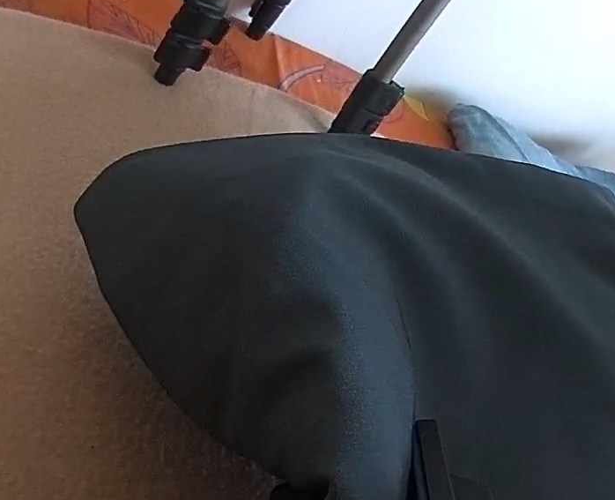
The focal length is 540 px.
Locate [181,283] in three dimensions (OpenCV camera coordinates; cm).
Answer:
(-3.0, 0.8, 12.6)

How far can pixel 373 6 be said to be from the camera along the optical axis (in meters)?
0.365

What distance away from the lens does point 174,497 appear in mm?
154

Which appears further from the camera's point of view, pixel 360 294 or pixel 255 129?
pixel 255 129

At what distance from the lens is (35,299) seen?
0.549 ft

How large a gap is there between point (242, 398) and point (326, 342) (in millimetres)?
22

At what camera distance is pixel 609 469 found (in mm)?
139

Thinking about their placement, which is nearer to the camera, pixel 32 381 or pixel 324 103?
pixel 32 381

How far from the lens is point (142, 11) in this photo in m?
0.303

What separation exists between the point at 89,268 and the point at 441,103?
13.86 inches

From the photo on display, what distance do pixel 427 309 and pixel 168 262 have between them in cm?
6.5

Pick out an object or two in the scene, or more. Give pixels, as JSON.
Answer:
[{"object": "dark grey-green folded pants", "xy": [391, 284]}]

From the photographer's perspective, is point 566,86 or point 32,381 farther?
point 566,86

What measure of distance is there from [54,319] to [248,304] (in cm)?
9.0

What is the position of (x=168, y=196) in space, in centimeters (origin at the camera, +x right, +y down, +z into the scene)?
(-3.6, -1.4, 13.7)

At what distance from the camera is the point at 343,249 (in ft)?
0.410

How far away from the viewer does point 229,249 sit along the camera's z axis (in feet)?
0.406

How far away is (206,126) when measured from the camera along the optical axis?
268 mm
